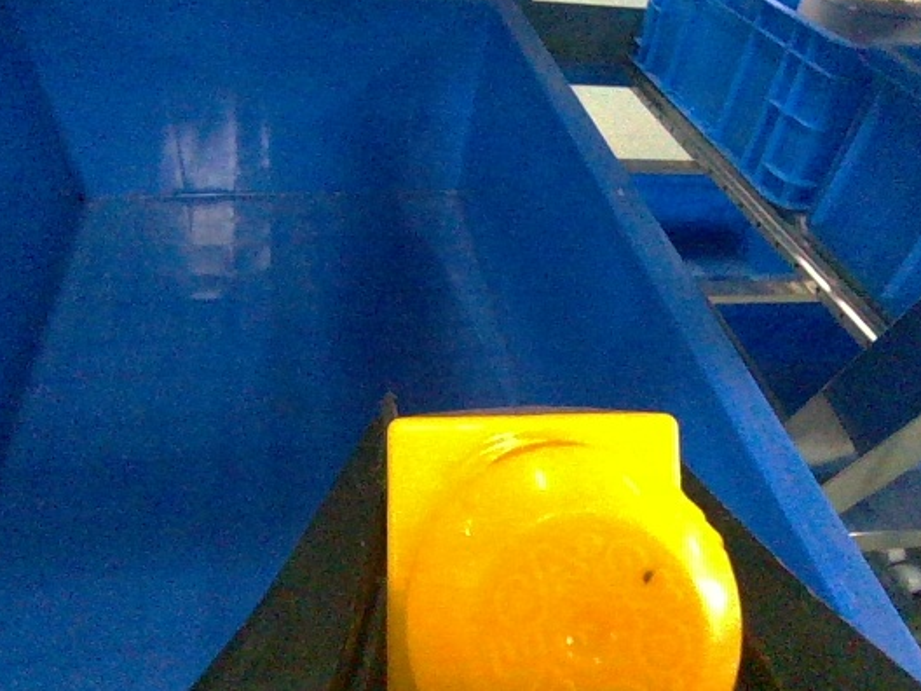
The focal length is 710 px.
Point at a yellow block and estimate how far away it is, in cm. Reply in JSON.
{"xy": [553, 561], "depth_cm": 6.0}
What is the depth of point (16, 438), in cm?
40.0
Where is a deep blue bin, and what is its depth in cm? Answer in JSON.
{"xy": [170, 245], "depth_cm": 53.3}
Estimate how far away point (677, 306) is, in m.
0.281
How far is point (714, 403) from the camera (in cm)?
24.9
